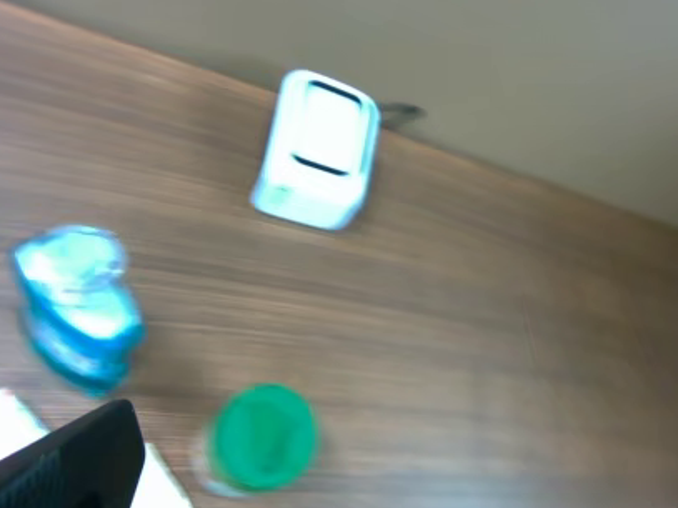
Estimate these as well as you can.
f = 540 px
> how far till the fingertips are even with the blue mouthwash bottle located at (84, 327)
~0.156 meters
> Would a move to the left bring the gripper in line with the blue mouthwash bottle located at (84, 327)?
yes
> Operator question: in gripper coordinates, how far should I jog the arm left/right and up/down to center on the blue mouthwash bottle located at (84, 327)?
left: 0.170 meters, down: 0.090 meters
